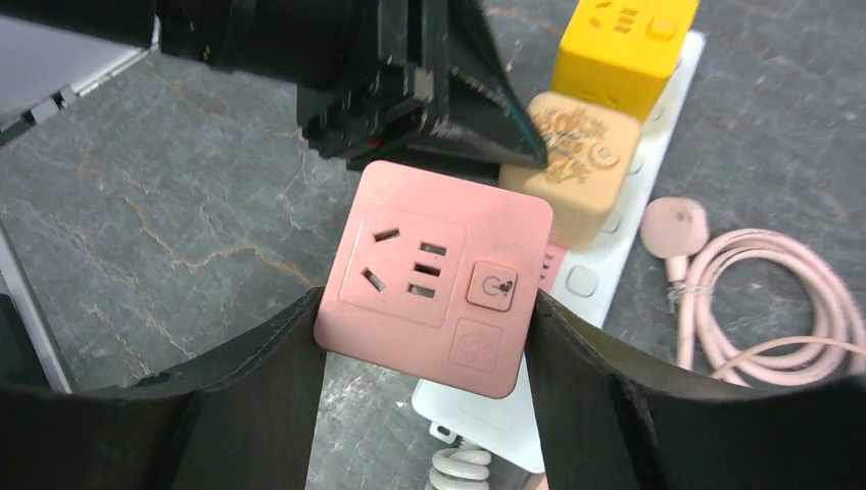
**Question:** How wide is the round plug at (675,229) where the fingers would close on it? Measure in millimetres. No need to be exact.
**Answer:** 36

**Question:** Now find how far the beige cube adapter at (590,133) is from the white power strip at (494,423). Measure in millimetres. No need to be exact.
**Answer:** 152

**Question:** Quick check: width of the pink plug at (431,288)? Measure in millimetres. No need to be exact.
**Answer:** 58

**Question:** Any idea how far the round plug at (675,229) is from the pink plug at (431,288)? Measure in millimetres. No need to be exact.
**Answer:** 191

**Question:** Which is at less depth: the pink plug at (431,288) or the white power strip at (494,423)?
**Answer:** pink plug

